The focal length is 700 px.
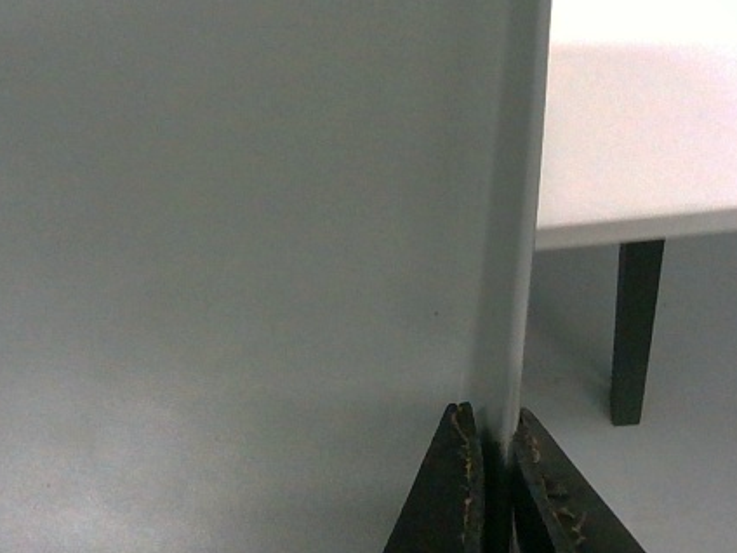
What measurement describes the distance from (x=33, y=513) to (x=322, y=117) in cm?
8.6

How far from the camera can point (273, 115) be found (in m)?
0.141

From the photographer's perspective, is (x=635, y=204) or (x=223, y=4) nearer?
(x=223, y=4)

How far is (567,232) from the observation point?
249 mm

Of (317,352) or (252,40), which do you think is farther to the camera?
(252,40)

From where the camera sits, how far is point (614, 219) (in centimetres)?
24.3

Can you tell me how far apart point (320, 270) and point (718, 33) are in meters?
0.219

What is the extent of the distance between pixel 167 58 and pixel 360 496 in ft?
0.333

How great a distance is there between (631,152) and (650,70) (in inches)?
1.48

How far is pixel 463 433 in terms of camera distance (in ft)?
0.290

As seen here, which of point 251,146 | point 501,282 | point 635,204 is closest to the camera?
point 501,282

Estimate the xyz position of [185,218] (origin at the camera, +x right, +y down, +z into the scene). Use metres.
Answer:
(-0.035, -0.011, 0.135)

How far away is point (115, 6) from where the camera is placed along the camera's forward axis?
163 millimetres

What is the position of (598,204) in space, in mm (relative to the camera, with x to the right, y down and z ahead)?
(82, -26, 246)

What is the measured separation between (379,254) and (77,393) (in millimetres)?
58

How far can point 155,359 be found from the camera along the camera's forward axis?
124 millimetres

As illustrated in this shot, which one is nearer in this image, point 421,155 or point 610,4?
point 421,155

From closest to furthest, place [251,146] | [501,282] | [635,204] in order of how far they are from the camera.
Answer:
[501,282]
[251,146]
[635,204]

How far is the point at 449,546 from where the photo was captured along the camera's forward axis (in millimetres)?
71

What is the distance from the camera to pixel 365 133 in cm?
13.5

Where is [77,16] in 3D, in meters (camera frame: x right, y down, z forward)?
(-0.066, -0.060, 0.164)

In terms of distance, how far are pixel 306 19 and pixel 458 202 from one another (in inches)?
2.21

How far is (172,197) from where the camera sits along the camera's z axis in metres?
0.137
